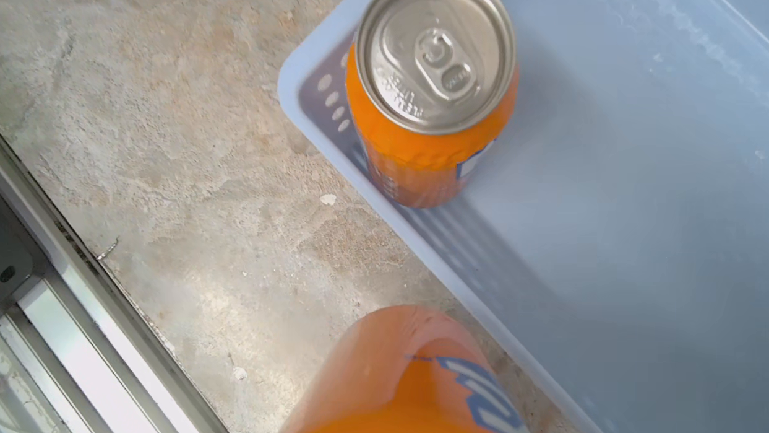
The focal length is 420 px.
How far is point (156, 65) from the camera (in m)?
0.271
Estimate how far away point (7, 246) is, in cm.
25.2
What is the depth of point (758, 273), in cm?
24.4
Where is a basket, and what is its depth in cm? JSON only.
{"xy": [722, 237], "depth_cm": 24.7}
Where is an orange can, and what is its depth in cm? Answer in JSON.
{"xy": [433, 56], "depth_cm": 14.2}
